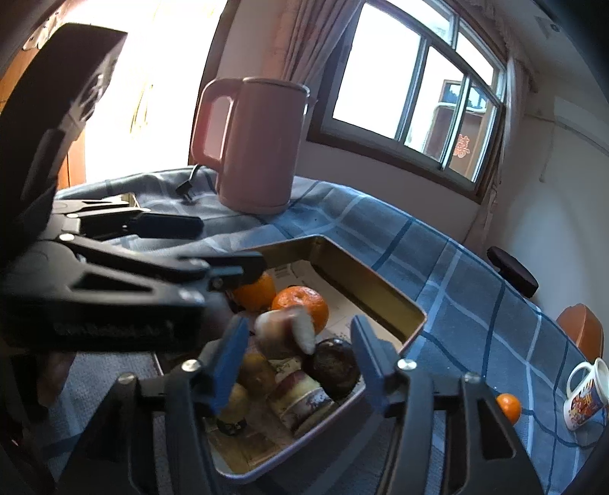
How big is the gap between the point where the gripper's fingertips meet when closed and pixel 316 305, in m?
0.050

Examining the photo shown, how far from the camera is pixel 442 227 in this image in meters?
1.741

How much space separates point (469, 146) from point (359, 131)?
129.6cm

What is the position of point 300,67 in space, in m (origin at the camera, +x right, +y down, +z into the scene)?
(0.014, -0.805, 0.726)

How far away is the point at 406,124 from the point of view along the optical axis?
1176mm

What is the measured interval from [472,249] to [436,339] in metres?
2.333

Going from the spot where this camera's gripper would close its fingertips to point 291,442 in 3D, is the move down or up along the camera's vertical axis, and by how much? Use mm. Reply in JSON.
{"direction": "down", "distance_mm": 78}

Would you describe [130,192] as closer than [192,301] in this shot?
No

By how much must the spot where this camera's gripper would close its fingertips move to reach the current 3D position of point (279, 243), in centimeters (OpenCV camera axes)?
(-1.8, -5.3, 9.6)

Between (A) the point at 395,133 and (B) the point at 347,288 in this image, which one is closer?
(B) the point at 347,288

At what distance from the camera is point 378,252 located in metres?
0.344

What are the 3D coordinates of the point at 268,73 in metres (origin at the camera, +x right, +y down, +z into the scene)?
(-0.124, -0.805, 0.758)

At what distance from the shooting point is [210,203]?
37.6 centimetres

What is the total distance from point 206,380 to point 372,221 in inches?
14.44

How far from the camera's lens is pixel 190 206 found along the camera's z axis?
0.348 meters

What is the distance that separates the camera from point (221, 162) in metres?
0.363

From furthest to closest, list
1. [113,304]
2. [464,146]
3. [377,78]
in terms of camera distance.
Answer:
1. [464,146]
2. [377,78]
3. [113,304]

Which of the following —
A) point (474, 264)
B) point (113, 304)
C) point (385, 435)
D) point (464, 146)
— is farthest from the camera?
point (464, 146)

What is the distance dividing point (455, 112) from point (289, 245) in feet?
6.353

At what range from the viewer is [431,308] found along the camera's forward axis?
0.257 metres

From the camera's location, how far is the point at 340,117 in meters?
1.093

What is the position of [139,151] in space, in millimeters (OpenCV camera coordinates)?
(-799, -552, 882)

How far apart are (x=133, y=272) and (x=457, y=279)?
1.266 ft

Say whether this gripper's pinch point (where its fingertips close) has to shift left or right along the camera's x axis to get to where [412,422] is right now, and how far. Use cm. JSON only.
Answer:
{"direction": "right", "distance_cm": 3.1}

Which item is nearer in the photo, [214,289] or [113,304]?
[113,304]

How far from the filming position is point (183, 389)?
6.3cm

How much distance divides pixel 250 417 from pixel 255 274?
0.093 meters
